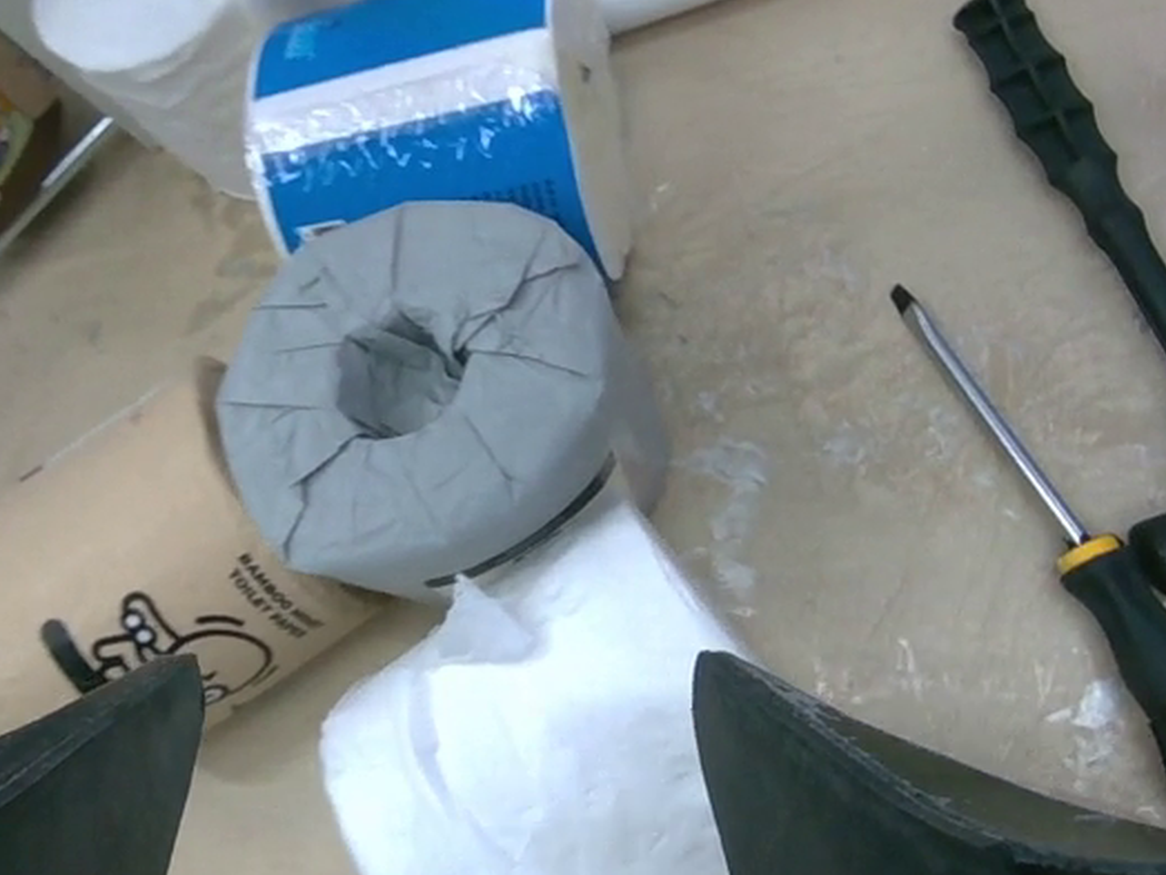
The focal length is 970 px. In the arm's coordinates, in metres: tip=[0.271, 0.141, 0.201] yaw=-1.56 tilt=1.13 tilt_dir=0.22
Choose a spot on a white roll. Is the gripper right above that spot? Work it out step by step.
White roll: at (506, 749)
Spot straight below the gripper: (584, 702)
Gap right in the picture ≈ -0.018 m
Gap up in the picture ≈ -0.010 m
Picture right, in the arm's axes = (cos(yaw), sin(yaw)) = (cos(-1.56), sin(-1.56)) = (0.011, -1.000)
Picture up, in the arm's axes = (-sin(yaw), cos(yaw)) = (1.000, 0.011)
Move = gap right · picture right + gap up · picture up = -0.018 · (0.011, -1.000) + (-0.010) · (1.000, 0.011) = (-0.010, 0.018) m
Goal = tip + move = (0.271, 0.141) + (-0.010, 0.018) = (0.261, 0.159) m
Distance to move = √((-0.010)² + 0.018²) = 0.021 m
Lined up (within 0.02 m)? 0.021 ≥ 0.02, so no
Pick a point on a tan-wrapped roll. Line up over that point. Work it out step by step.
Tan-wrapped roll: at (114, 571)
Spot straight below the gripper: (584, 702)
Gap right in the picture ≈ -0.146 m
Gap up in the picture ≈ 0.044 m
Picture right, in the arm's axes = (cos(yaw), sin(yaw)) = (cos(-1.56), sin(-1.56)) = (0.011, -1.000)
Picture up, in the arm's axes = (-sin(yaw), cos(yaw)) = (1.000, 0.011)
Move = gap right · picture right + gap up · picture up = -0.146 · (0.011, -1.000) + 0.044 · (1.000, 0.011) = (0.042, 0.146) m
Goal = tip + move = (0.271, 0.141) + (0.042, 0.146) = (0.313, 0.287) m
Distance to move = √(0.042² + 0.146²) = 0.152 m
Lined up to begin with (within 0.02 m)? 0.152 ≥ 0.02, so no
